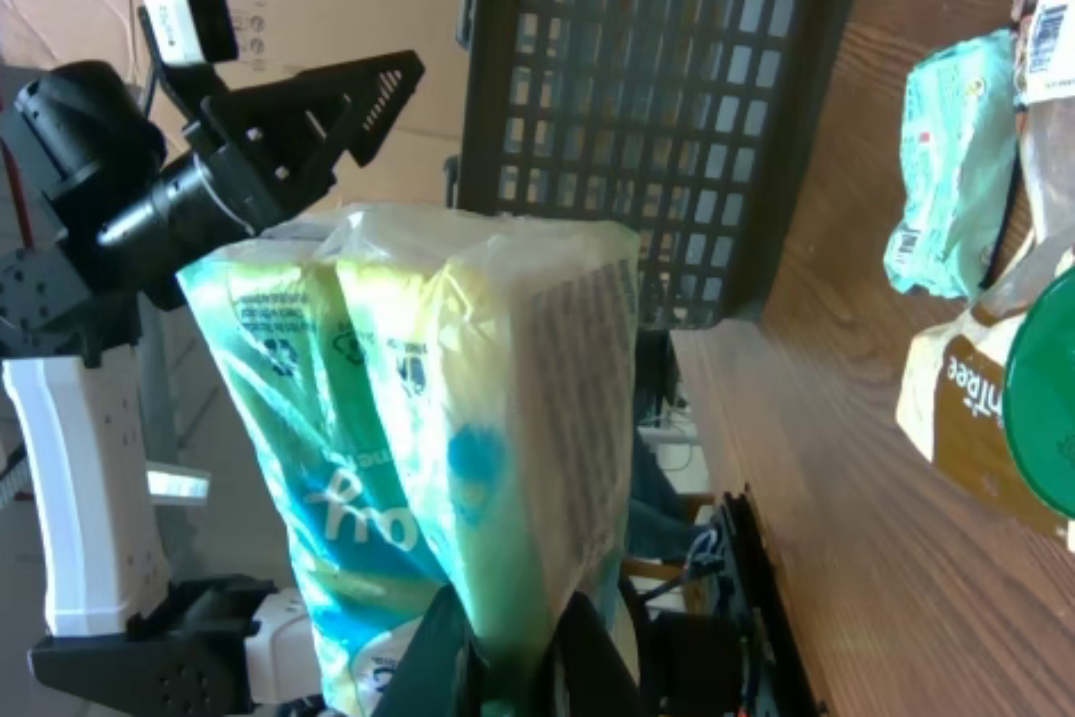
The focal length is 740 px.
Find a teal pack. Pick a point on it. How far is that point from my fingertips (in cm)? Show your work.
Where the fingertips would meet: pixel (534, 627), depth ≈ 9.5 cm
Teal pack: pixel (959, 130), depth ≈ 33.3 cm
Ahead = object depth − fingertip depth = 33.3 − 9.5 = 23.8 cm
Right of the fingertips ≈ 19.3 cm
Down from the fingertips ≈ -13.7 cm
Straight-line distance = √(ahead² + right² + down²) = √(23.8² + 19.3² + (-13.7)²) = 33.6 cm
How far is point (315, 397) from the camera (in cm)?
9.3
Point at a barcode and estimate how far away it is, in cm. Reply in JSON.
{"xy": [1051, 21], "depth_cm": 27.5}
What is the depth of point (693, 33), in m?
0.534
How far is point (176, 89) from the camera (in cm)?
38.1
